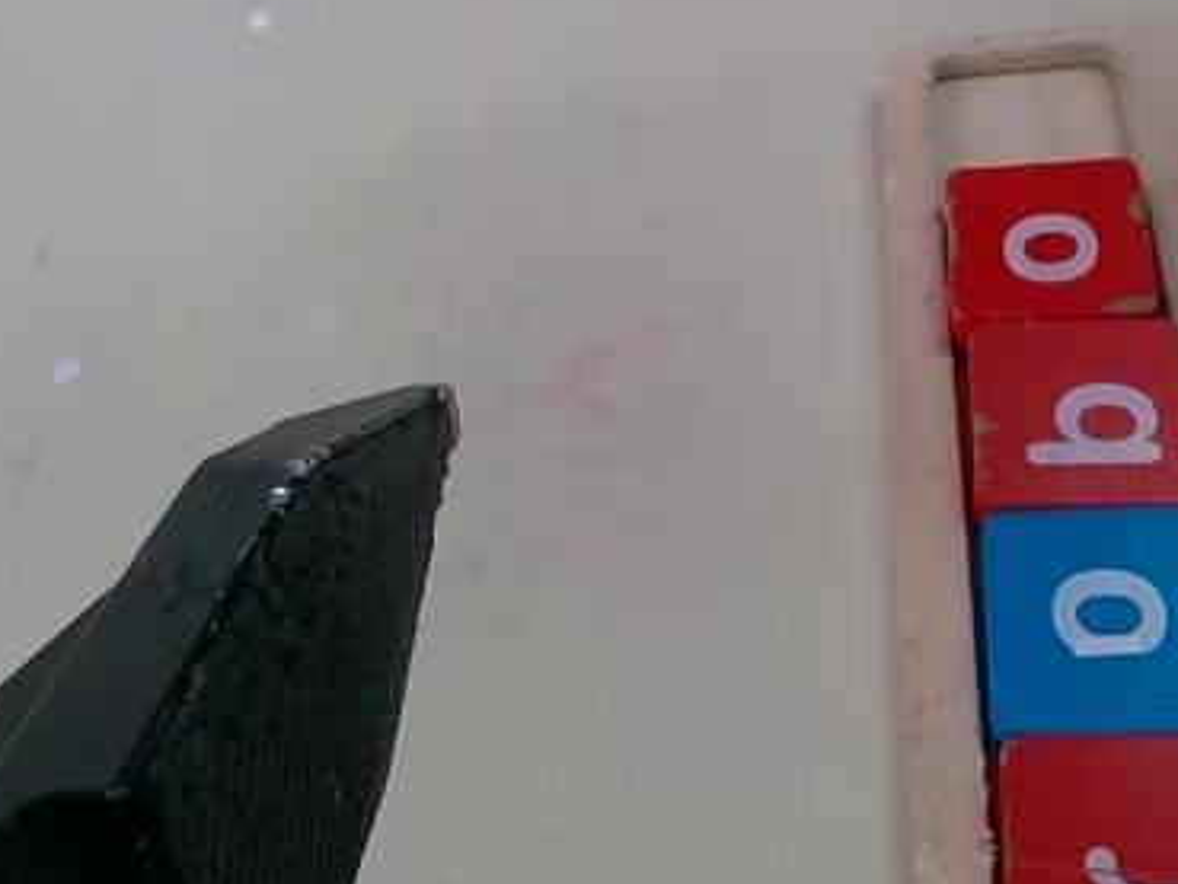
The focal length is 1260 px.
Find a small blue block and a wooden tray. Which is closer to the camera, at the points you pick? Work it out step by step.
Small blue block: pixel (1106, 601), depth ≈ 15.8 cm
Wooden tray: pixel (1141, 90), depth ≈ 21.4 cm
Comparison: 15.8 < 21.4
Answer: small blue block
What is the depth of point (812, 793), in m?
0.160
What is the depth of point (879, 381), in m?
0.197
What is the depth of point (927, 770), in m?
0.154
